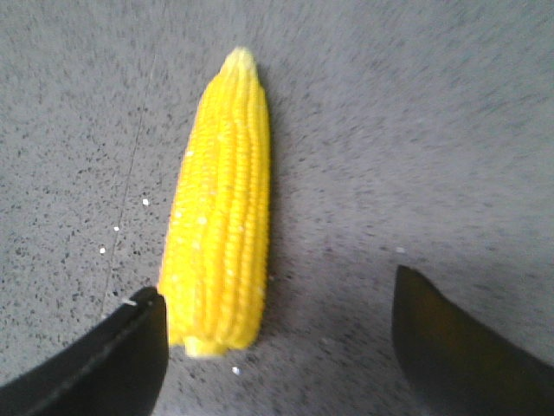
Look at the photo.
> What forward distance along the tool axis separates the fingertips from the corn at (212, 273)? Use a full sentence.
The fingertips would draw even with the corn at (212, 273) after a forward move of 6.9 centimetres.
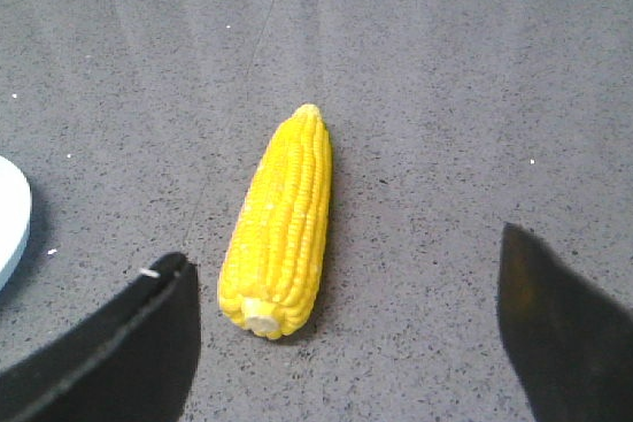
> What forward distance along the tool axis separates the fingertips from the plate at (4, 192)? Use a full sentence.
The fingertips would draw even with the plate at (4, 192) after a forward move of 23.4 centimetres.
